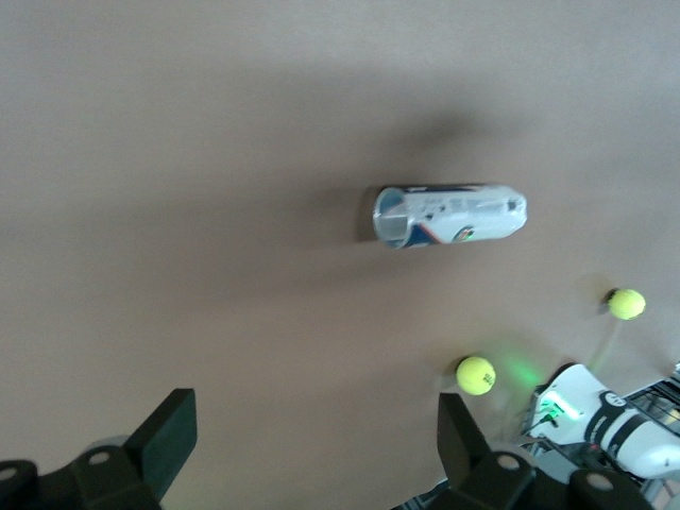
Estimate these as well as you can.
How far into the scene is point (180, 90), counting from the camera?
about 376 millimetres
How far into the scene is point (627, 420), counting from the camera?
about 857 millimetres
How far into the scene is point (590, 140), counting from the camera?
about 674 millimetres
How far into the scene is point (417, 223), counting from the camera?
about 492 millimetres
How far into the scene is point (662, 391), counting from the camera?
about 1402 millimetres
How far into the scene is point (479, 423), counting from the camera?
about 909 millimetres
